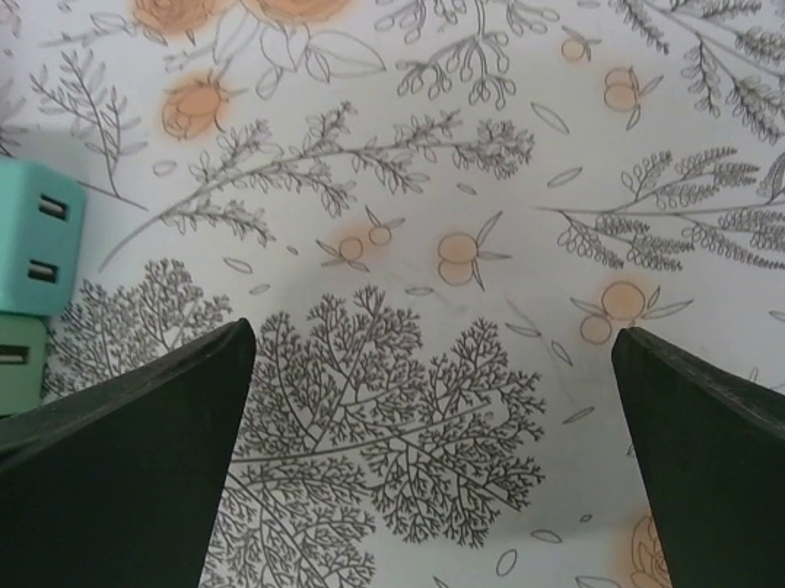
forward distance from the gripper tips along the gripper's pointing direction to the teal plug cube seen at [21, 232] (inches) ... 0.7
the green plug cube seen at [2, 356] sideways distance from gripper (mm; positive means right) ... -112
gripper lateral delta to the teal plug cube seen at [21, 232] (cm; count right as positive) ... -10.6
